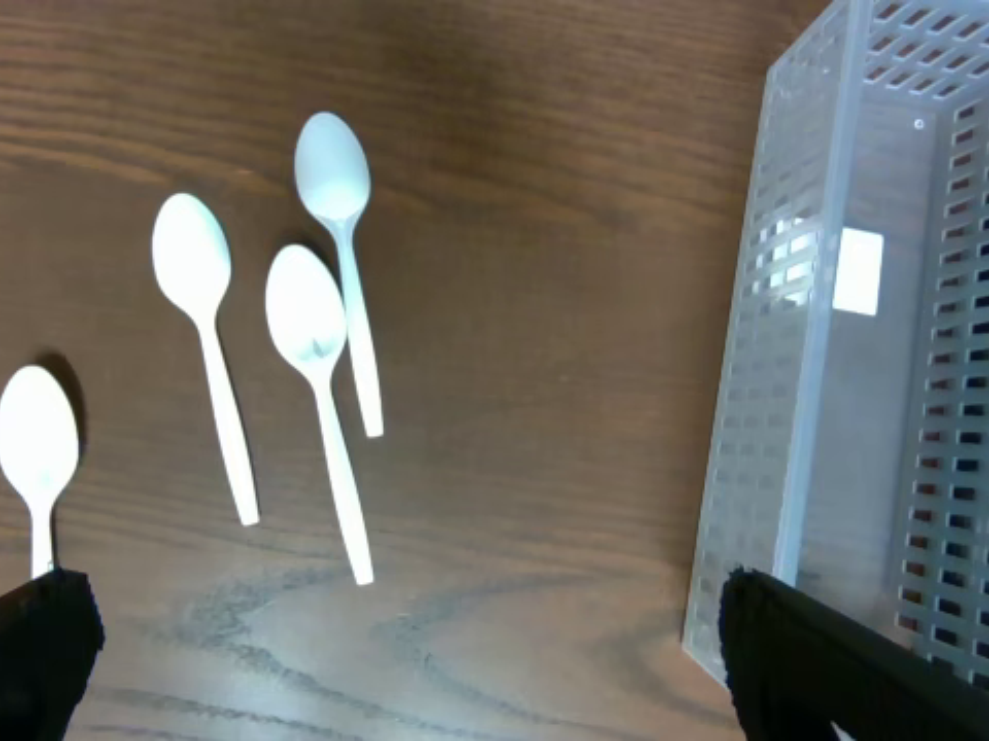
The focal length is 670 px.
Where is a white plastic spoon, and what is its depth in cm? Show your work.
Pixel: (36, 418)
Opposite edges: (6, 475), (77, 465)
Apparent size = sqrt((77 - 6)^2 + (475 - 465)^2) = 72 px
Physical size ≈ 3.2 cm
Distance = focal length * physical size / apparent size = 670 * 3.2 / 72 = 29.8 cm
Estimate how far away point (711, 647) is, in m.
0.31
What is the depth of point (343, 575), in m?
0.33
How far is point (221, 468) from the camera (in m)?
0.33
